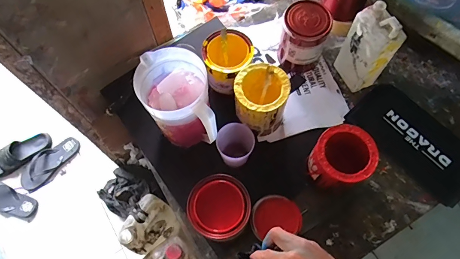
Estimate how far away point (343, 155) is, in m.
0.637
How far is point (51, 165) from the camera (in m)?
1.413
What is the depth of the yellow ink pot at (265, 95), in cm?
74.2
